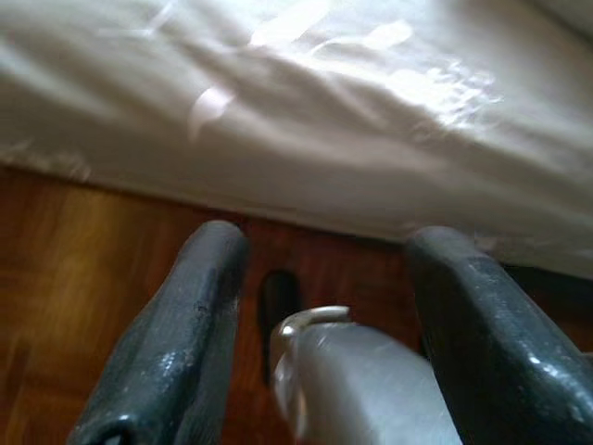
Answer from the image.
range to pixel column 226, row 276 ... 7.6 cm.
depth at pixel column 256, row 163 ... 26.0 cm.
d_depth(pixel column 469, row 23, pixel column 443, row 258) ... 15.4 cm.
